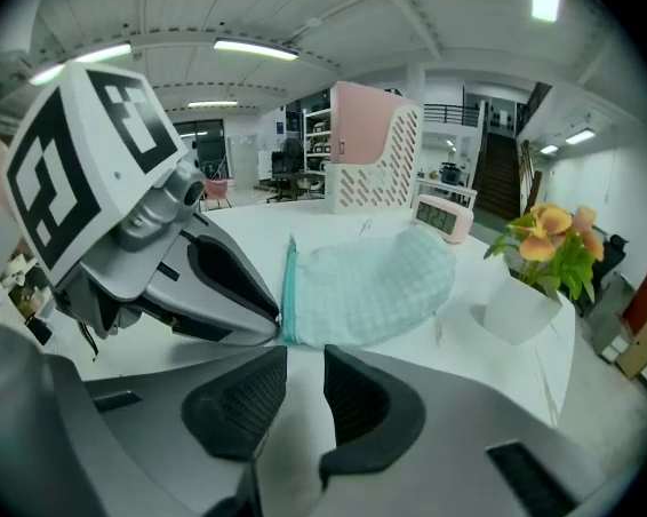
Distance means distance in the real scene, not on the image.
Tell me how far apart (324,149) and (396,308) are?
366.5 cm

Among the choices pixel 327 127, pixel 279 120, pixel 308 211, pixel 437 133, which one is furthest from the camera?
pixel 279 120

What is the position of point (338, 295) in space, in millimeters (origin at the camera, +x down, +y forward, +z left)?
(36, 166, -15)

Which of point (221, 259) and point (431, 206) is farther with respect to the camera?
point (431, 206)

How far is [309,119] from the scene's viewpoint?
3011 millimetres

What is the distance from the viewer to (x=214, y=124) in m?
3.665

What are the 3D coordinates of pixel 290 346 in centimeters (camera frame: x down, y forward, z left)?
(7.3, 13.3, 2.6)

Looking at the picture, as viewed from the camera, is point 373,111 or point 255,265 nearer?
point 255,265

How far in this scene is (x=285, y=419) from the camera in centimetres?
8.5

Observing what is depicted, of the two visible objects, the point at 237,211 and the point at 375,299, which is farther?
the point at 237,211

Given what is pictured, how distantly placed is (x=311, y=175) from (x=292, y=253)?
3252 millimetres

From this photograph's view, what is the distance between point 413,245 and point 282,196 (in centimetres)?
364.1

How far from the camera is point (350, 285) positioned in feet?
0.577

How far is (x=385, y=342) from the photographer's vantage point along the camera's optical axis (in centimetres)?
14.0

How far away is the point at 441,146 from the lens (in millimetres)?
3437

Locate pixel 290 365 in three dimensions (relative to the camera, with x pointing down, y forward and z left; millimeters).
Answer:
(83, 119, 24)

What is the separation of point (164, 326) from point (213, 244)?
0.113m

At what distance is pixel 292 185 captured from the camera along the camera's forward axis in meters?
3.014

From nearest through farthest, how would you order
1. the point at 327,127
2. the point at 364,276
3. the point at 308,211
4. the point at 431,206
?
the point at 364,276 < the point at 431,206 < the point at 308,211 < the point at 327,127

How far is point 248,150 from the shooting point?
14.411 feet

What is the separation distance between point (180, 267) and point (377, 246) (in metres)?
0.201

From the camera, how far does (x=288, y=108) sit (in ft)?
13.508

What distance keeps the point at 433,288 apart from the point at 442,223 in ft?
0.919
